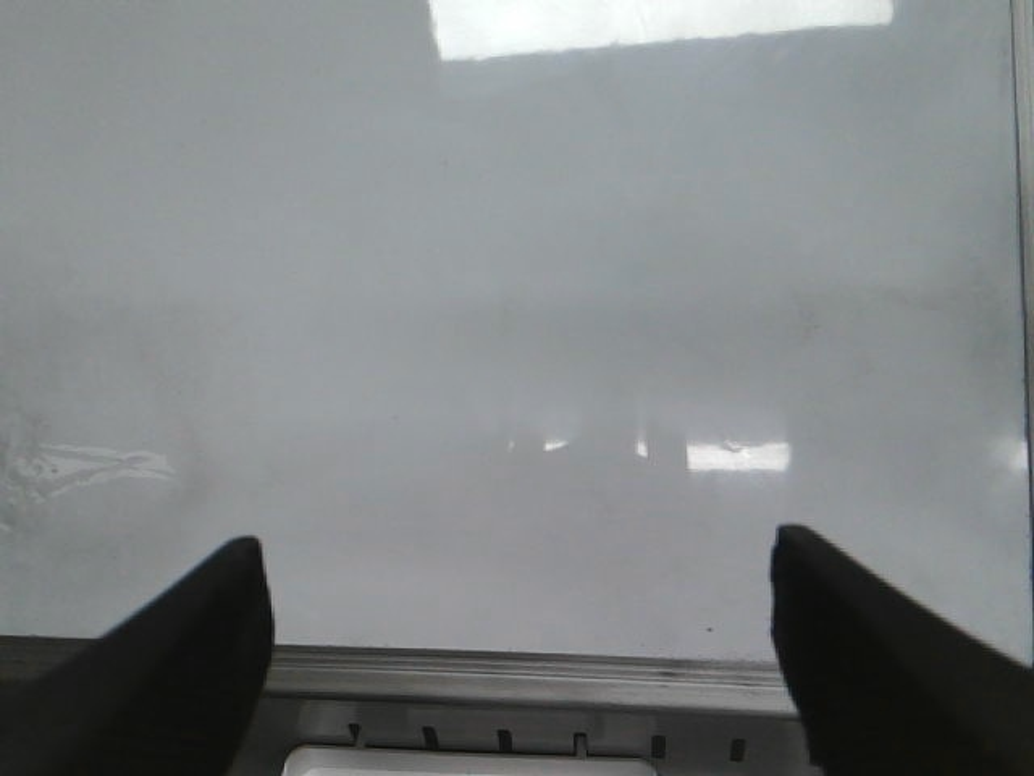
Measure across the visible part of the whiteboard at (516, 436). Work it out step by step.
True size ≈ 23.1 cm
Edges: (516, 57), (516, 649)
Apparent size = 649 - 57 = 592 px
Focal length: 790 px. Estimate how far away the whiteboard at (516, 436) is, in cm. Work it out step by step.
Distance from the camera = focal length * true size / apparent size = 790 * 23.1 / 592 = 30.8 cm
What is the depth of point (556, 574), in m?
0.31
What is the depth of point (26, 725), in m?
0.07
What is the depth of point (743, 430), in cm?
30.2
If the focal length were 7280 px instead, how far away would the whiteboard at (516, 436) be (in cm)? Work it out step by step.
Distance from the camera = focal length * true size / apparent size = 7280 * 23.1 / 592 = 284.1 cm
